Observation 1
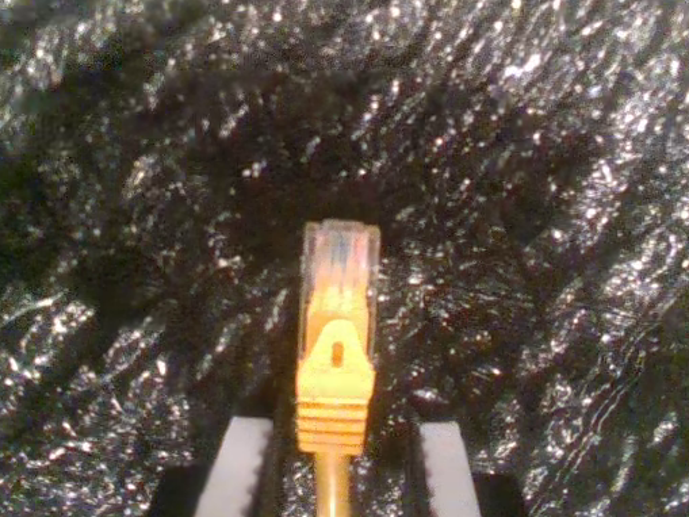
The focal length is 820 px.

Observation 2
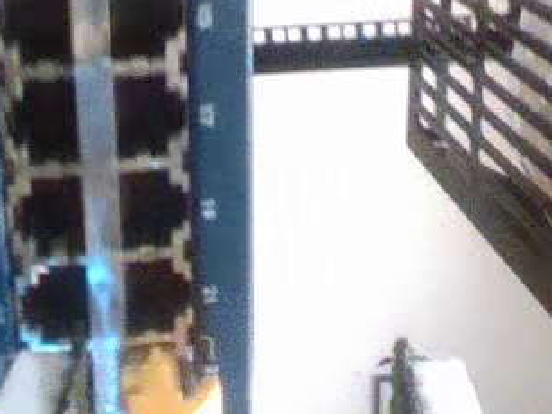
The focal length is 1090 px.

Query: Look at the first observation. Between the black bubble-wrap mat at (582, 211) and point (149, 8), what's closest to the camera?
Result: Point (149, 8).
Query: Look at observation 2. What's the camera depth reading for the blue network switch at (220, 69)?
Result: Approximately 5.9 inches.
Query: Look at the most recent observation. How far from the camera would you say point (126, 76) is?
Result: Approximately 5.8 inches.
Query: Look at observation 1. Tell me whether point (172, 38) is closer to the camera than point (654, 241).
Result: Yes.
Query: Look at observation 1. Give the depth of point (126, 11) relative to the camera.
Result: Approximately 4.4 inches.
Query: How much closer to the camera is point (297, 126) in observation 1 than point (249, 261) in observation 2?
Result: 1.6 inches.
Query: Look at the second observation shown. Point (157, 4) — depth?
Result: Approximately 5.7 inches.
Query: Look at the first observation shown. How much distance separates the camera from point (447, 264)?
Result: Approximately 5.4 inches.
